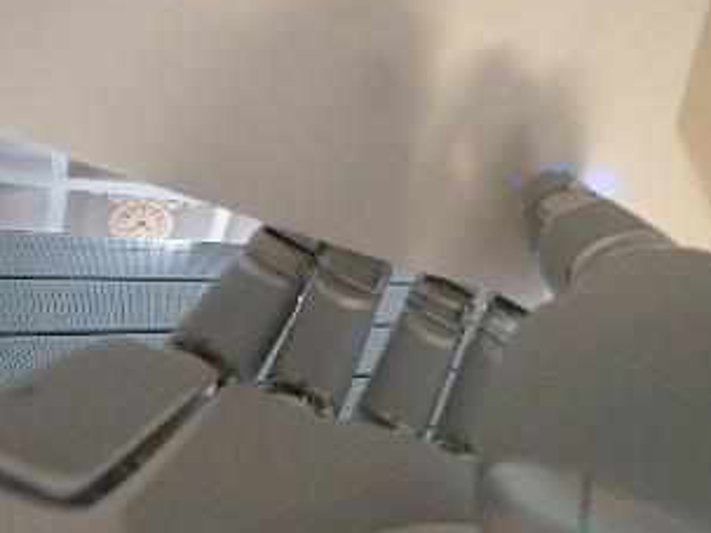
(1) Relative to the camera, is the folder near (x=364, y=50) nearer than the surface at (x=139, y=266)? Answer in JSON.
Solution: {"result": true}
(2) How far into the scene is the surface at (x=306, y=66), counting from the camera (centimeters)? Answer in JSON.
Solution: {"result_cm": 12.3}
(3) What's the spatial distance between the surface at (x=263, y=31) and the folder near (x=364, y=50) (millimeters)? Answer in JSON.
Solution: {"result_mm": 22}
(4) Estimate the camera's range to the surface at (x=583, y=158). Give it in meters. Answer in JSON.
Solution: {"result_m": 0.131}
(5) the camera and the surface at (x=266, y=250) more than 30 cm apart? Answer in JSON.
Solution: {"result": false}
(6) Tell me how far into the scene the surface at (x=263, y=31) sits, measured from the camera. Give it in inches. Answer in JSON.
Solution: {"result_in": 4.8}
